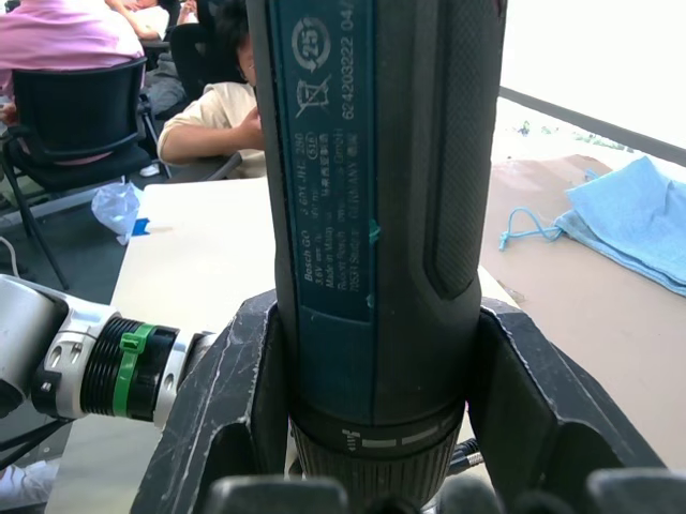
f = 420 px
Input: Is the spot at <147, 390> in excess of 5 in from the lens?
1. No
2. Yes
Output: 2. Yes
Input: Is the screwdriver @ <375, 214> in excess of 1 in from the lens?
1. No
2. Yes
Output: 2. Yes
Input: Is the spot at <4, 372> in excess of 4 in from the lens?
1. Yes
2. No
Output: 1. Yes
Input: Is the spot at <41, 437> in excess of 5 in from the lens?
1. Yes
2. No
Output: 1. Yes
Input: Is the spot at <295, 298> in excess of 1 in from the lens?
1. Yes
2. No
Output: 1. Yes
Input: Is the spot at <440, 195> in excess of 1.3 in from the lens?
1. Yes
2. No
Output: 1. Yes
